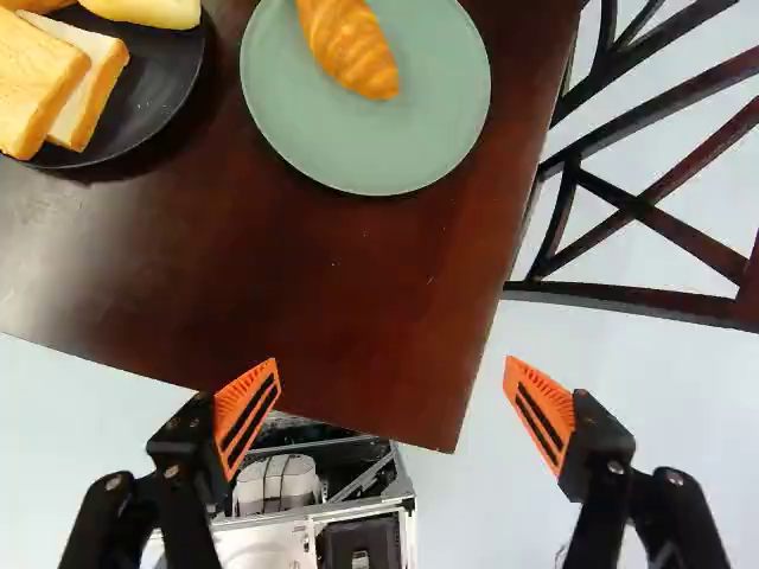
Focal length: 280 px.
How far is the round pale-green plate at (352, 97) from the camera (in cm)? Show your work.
Physical span ≈ 25.6 cm
Edges: (244, 97), (489, 97)
Apparent span = 489 − 244 = 245 px
Distance from the camera = focal length × physical span / apparent span = 280 × 25.6 / 245 = 29.3 cm
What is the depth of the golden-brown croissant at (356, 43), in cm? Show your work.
Physical span ≈ 7.2 cm
Edges: (315, 60), (383, 33)
Apparent span = √((383 − 315)² + (60 − 33)²) = 73 px
Distance from the camera = focal length × physical span / apparent span = 280 × 7.2 / 73 = 27.6 cm
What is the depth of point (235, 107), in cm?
29.0
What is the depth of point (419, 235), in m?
0.312
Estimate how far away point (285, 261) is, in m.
0.295
